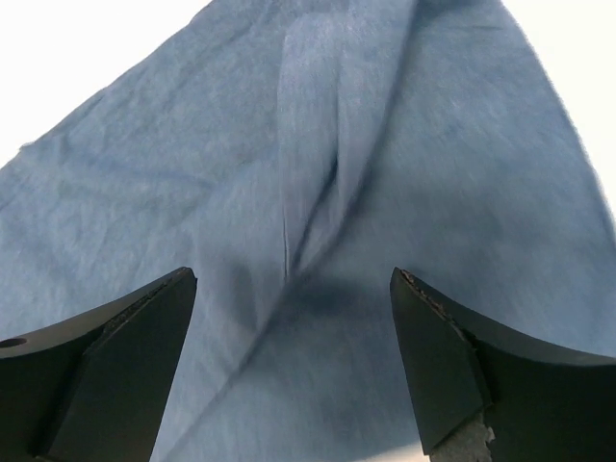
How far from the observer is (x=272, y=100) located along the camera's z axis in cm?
18.7

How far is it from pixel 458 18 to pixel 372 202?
8.6 cm

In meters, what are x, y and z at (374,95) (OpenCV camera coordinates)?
(0.030, -0.063, 0.167)

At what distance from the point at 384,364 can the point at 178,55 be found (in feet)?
0.642

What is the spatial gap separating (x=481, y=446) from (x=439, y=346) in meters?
0.026

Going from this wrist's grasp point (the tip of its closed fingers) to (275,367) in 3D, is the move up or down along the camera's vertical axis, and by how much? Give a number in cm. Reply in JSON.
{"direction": "down", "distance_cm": 5.9}

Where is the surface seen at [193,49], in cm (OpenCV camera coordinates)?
(-5.9, -9.7, 19.4)

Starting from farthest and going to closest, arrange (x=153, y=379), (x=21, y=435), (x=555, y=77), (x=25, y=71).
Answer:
1. (x=25, y=71)
2. (x=555, y=77)
3. (x=153, y=379)
4. (x=21, y=435)

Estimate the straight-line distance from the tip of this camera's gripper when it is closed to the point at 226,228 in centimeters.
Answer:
7.4

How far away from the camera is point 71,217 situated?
0.238 metres

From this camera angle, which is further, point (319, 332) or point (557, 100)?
point (319, 332)

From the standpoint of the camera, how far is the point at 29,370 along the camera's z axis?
6.2 centimetres

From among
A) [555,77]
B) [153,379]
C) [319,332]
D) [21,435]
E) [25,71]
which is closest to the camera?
[21,435]

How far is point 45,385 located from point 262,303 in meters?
0.147

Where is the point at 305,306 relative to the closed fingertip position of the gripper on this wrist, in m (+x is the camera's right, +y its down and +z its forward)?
(0.005, 0.021, 0.054)

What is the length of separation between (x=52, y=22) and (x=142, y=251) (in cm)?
14.1

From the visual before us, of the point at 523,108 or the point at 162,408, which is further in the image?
the point at 523,108

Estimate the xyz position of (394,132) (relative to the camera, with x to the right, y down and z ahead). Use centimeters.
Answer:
(4.0, -4.8, 17.4)

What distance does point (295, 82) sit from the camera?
0.177 meters

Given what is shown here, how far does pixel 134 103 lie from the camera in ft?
0.689

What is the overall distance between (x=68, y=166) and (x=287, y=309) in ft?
0.532

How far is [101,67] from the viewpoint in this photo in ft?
0.694

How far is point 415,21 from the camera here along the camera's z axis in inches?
6.37

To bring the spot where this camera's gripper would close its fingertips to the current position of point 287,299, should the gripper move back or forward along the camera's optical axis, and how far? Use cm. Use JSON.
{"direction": "forward", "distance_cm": 5.7}

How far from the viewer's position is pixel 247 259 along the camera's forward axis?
208 millimetres

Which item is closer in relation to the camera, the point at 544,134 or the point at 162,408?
the point at 162,408

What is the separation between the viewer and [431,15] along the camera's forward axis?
16.0cm
